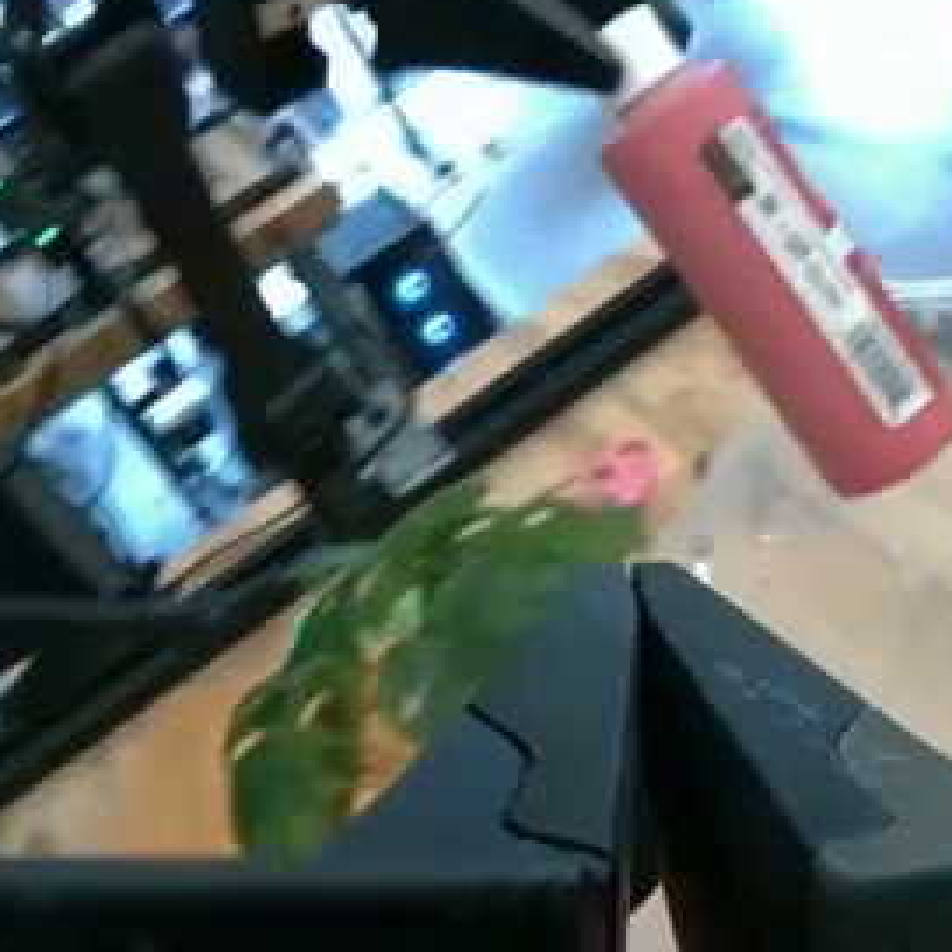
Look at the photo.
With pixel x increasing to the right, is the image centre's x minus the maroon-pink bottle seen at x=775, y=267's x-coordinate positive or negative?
Negative
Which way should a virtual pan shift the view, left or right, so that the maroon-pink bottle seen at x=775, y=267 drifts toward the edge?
Left
